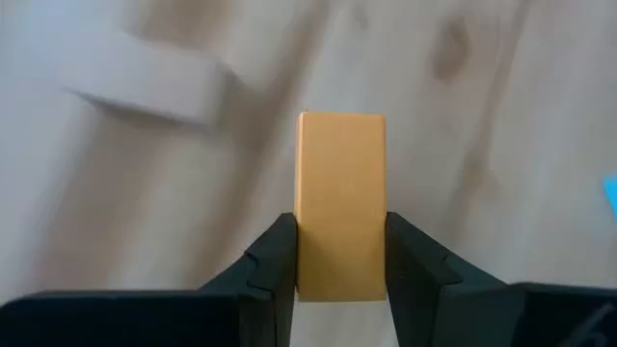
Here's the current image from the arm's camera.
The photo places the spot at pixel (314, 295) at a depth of 9.2 cm.
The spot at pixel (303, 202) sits 9.6 cm from the camera.
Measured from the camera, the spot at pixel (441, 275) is 6.5 cm away.
